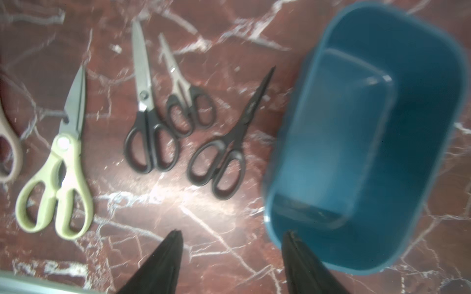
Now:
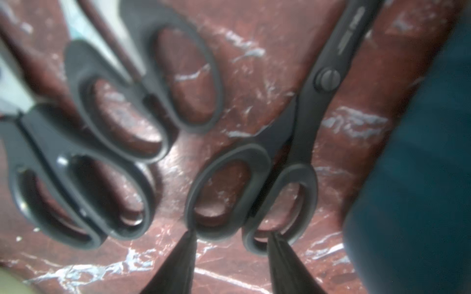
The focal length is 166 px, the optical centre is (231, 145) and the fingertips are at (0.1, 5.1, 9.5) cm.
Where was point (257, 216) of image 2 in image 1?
[218, 175]
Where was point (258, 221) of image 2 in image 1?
[218, 178]
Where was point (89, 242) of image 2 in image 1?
[145, 169]
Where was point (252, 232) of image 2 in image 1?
[215, 185]
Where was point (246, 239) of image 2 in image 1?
[212, 187]
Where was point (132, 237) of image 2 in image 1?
[164, 170]
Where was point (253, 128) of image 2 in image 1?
[223, 132]
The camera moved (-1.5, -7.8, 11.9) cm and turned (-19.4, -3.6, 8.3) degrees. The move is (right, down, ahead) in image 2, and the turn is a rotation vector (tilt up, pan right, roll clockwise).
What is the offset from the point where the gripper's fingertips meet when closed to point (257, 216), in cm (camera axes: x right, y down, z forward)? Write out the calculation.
Same point in image 1: (218, 175)
Lens distortion: small
Corrected for the turn = (218, 175) rotated by (19.4, 3.6, -8.3) degrees = (229, 119)
Parallax in y = 119 − 216 = -97 px
Pixels from centre = 119 − 145 = -26 px
Depth = (focal length × move down − pixels from centre × move ahead) / parallax = (166 × (-7.8) − (-26) × 11.9) / (-97) = (-1294.8 − (-309.4)) / (-97) = -985.4 / (-97) = 10.2 cm
Right of the camera ≈ 1.6 cm
Down from the camera ≈ 4.1 cm
Offset = (right, down, depth) − fingertips = (1.6, 4.1, 10.2) − (0.1, 5.1, 9.5) = (1.5, -1.0, 0.7) cm
Would the fingertips close on that exact spot? maybe
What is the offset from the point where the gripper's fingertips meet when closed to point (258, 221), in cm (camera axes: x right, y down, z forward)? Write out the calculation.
Same point in image 1: (218, 178)
Lens distortion: small
Corrected for the turn = (218, 178) rotated by (19.4, 3.6, -8.3) degrees = (229, 122)
Parallax in y = 122 − 221 = -99 px
Pixels from centre = 122 − 145 = -23 px
Depth = (focal length × move down − pixels from centre × move ahead) / parallax = (166 × (-7.8) − (-23) × 11.9) / (-99) = (-1294.8 − (-273.7)) / (-99) = -1021.1 / (-99) = 10.3 cm
Right of the camera ≈ 1.7 cm
Down from the camera ≈ 4.5 cm
Offset = (right, down, depth) − fingertips = (1.7, 4.5, 10.3) − (0.1, 5.1, 9.5) = (1.6, -0.6, 0.8) cm
Would the fingertips close on that exact spot? maybe
